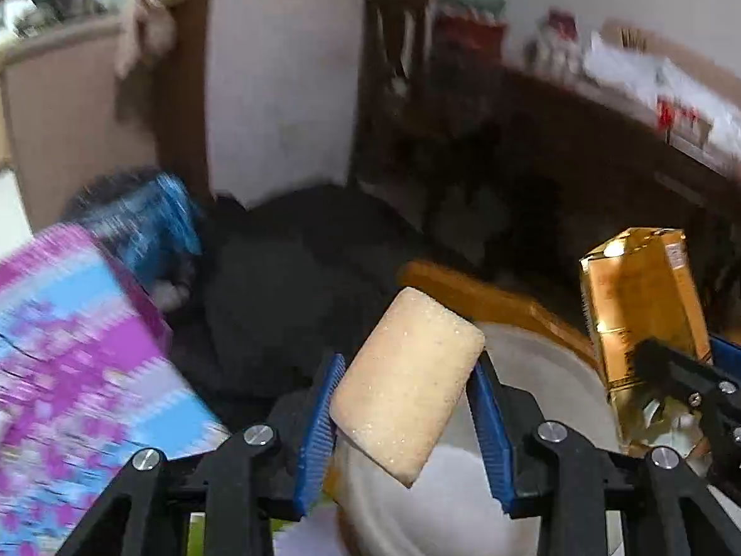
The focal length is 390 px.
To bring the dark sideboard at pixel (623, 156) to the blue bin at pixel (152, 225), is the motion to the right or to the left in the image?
Left.

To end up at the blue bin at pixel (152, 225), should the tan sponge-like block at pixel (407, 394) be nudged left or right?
Left.

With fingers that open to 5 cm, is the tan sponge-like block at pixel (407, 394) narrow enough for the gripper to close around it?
Yes.

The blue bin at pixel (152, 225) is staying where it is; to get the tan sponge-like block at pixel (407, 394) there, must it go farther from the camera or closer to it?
Farther.

